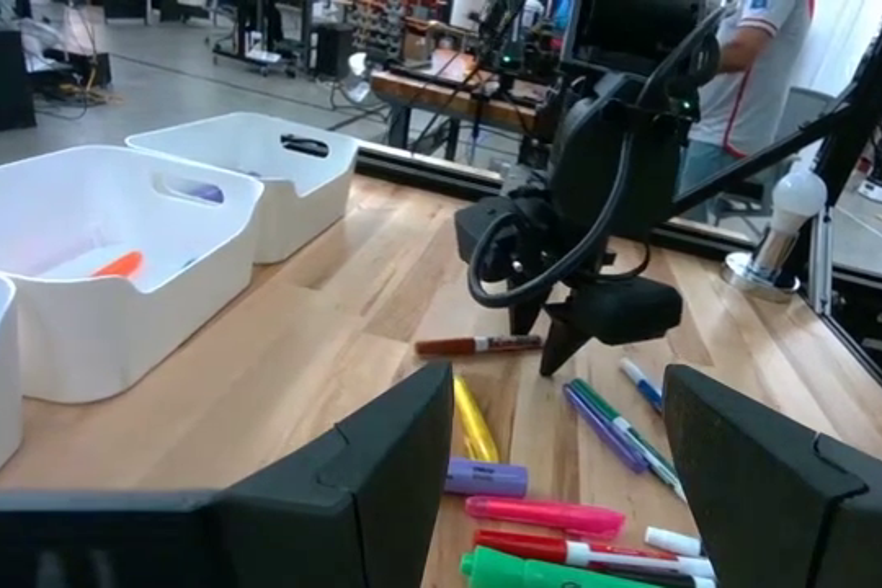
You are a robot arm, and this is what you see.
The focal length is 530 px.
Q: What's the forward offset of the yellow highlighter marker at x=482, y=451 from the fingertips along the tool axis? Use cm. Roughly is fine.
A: around 17 centimetres
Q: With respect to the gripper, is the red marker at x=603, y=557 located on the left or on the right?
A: right
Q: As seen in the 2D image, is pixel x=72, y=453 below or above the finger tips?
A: below
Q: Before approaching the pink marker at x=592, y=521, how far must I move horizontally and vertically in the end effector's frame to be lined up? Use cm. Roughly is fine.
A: right 3 centimetres and down 16 centimetres
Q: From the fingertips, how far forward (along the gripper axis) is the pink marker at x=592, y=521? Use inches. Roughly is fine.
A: around 5 inches
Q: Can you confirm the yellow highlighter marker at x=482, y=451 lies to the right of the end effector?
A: no
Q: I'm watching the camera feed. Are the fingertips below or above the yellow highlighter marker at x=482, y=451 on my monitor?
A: above
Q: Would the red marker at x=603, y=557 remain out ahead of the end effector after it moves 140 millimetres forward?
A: no
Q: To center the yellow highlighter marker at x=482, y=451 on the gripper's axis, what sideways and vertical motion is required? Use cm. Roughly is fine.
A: left 3 centimetres and down 14 centimetres
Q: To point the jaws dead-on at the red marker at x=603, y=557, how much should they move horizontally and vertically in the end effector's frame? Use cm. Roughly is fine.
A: right 3 centimetres and down 16 centimetres
